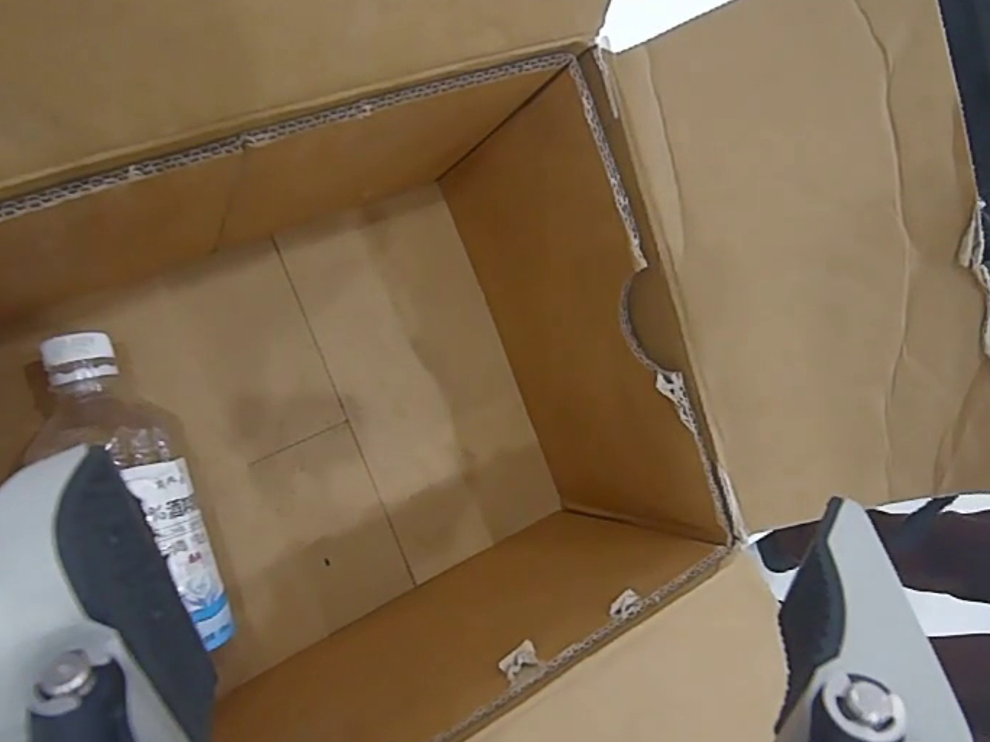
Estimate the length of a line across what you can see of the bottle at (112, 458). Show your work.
True span ≈ 13.5 cm
Opposite edges: (48, 377), (229, 604)
Span in the image = √((229 − 48)² + (604 − 377)²) = 290 px
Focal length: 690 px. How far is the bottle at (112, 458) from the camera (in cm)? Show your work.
Distance = focal length × true span / span in the image = 690 × 13.5 / 290 = 32.1 cm
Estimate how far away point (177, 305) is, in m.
0.359
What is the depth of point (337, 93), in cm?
23.6
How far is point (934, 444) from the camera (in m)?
0.298
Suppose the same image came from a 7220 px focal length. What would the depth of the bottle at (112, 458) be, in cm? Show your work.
Distance = focal length × true span / span in the image = 7220 × 13.5 / 290 = 336.1 cm
